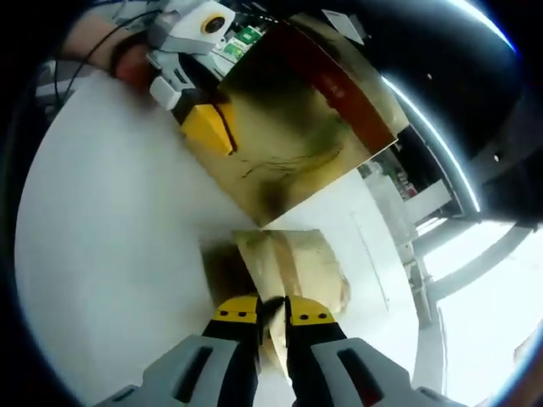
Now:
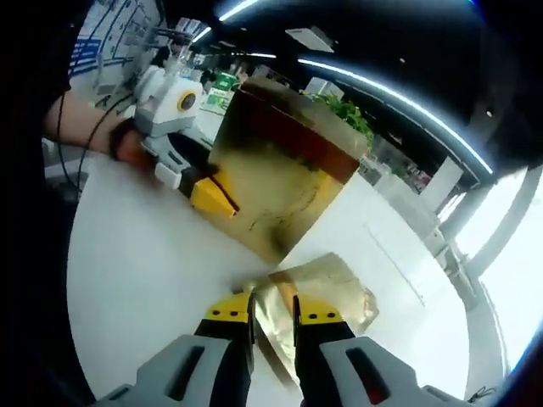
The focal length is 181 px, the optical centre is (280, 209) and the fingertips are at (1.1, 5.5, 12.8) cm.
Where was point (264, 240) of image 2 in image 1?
[255, 193]
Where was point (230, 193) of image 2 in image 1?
[232, 129]
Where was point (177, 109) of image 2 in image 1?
[200, 30]
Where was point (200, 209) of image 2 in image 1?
[191, 141]
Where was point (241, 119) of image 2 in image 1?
[275, 49]
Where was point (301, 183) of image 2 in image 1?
[324, 138]
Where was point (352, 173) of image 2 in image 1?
[383, 147]
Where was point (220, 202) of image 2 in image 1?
[219, 134]
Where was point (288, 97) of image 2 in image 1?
[340, 44]
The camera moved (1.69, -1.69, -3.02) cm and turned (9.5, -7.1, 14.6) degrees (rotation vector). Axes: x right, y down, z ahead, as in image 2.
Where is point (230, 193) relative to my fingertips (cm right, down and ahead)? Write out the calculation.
In image 1: (232, 129)
Lens distortion: too large to triangulate
Depth by eye: about 18.0 cm
Right of the camera = (x - centre x) * depth / focal length = (230 - 280) * 18.0 / 181 = -5.0 cm
Down from the camera = (y - centre y) * depth / focal length = (193 - 209) * 18.0 / 181 = -1.6 cm
From the fingertips = (right, down, depth) - fingertips = (-5.0, -1.6, 18.0) - (1.1, 5.5, 12.8) = (-6.1, -7.1, 5.2) cm
If I closed now, would that point be between the fingertips? no
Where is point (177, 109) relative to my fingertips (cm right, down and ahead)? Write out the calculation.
In image 1: (200, 30)
Lens distortion: too large to triangulate
Depth by eye: about 15.5 cm
Right of the camera: about -11.4 cm
Down from the camera: about -11.1 cm
From the fingertips = (right, down, depth) - fingertips = (-11.4, -11.1, 15.5) - (1.1, 5.5, 12.8) = (-12.5, -16.6, 2.7) cm
If I closed now, would that point be between the fingertips? no
